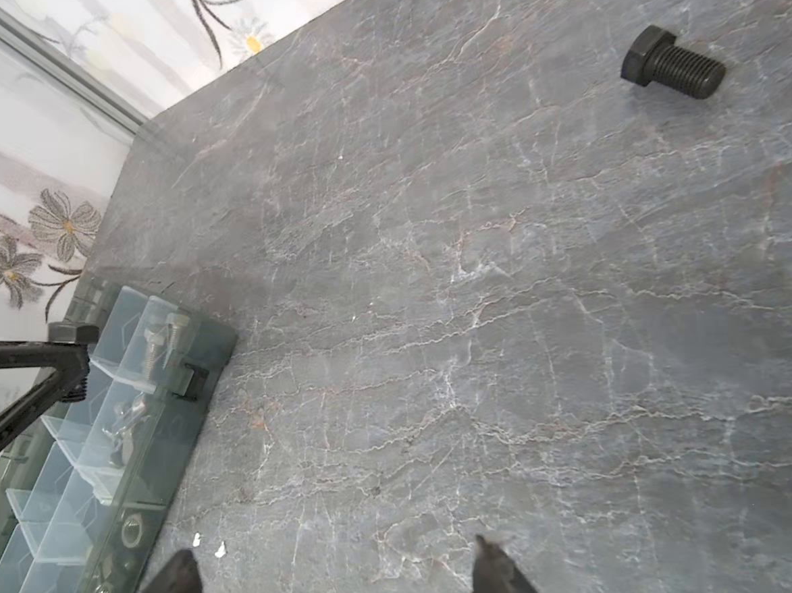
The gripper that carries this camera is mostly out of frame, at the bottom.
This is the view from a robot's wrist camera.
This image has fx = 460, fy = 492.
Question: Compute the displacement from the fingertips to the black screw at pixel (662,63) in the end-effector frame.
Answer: Right: 16.2cm, up: 9.0cm, forward: 18.8cm

